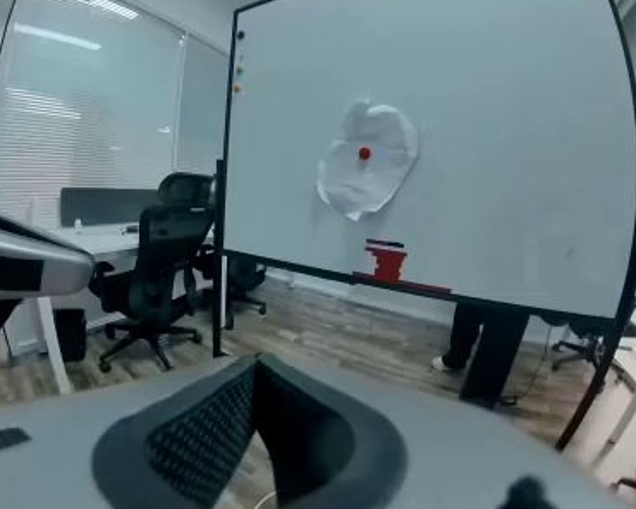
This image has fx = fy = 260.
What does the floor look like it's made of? wood or wood-look planks
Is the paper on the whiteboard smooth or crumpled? crumpled
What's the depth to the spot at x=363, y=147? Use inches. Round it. 25
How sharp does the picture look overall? The image is somewhat soft and grainy, though the main objects are still easy to make out.
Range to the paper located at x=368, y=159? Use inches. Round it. 26
